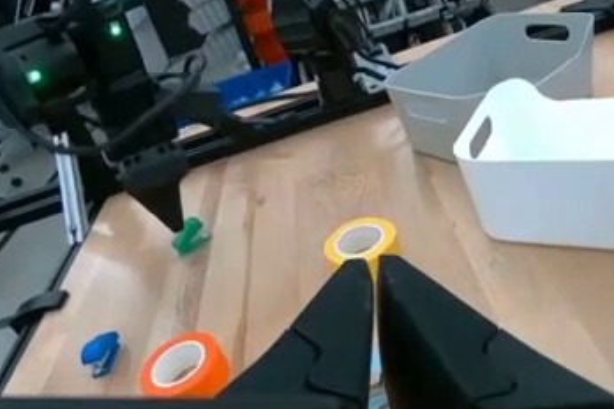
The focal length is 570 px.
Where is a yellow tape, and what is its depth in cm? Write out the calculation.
Pixel: (366, 240)
Opposite edges: (325, 250), (397, 250)
Size in the image = 397 - 325 = 72 px
Actual size ≈ 6.2 cm
Distance = focal length × actual size / size in the image = 570 × 6.2 / 72 = 49.1 cm
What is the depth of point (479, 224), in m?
0.48
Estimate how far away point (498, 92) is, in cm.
49.9
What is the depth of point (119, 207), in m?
0.77
